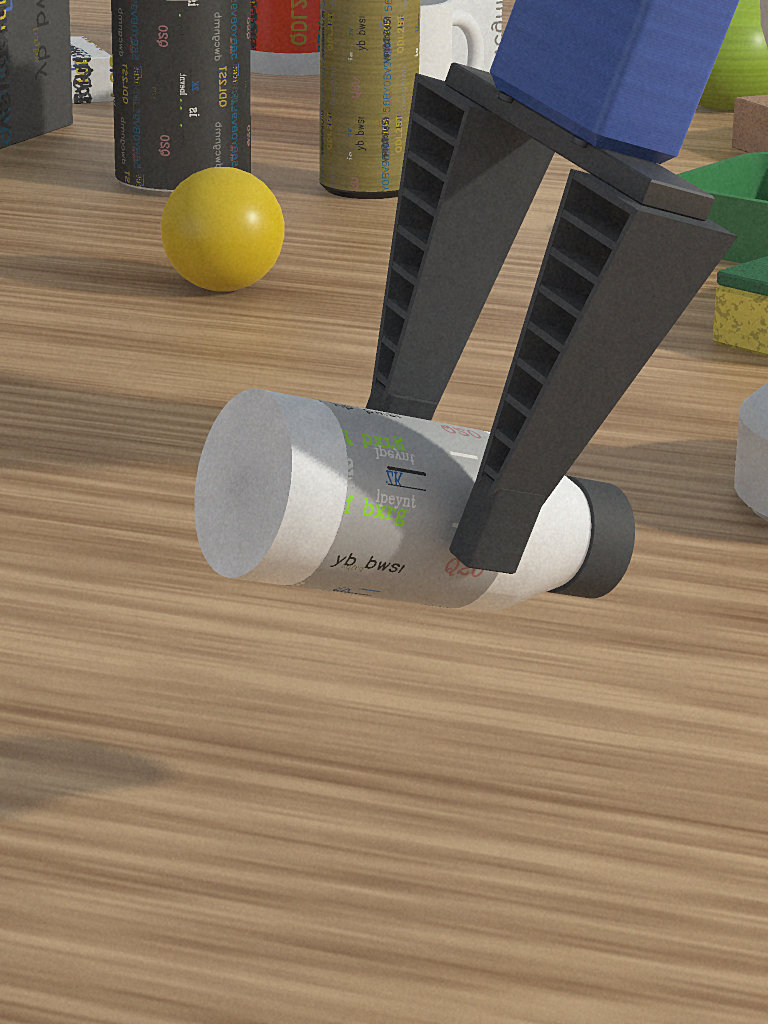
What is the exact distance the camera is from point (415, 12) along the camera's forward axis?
126.0 cm

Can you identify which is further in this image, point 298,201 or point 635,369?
point 298,201

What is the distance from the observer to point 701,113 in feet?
5.00

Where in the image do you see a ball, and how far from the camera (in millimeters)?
(222, 229), 1069 millimeters

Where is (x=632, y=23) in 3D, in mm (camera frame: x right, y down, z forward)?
(54, -106, 520)

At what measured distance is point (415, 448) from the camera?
1.834 ft

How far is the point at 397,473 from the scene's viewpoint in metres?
0.55

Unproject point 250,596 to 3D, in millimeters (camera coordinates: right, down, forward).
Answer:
(-42, 27, 760)

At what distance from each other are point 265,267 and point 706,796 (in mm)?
510

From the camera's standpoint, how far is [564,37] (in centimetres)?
54.1

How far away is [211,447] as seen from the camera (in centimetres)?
56.8

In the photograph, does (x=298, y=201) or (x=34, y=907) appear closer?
(x=34, y=907)

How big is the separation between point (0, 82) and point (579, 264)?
35.90 inches

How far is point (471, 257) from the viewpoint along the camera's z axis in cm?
58.5

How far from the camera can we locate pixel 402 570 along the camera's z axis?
560 mm

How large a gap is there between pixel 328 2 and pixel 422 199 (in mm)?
699

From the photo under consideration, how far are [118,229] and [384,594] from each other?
677 mm

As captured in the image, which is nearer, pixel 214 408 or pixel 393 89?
pixel 214 408
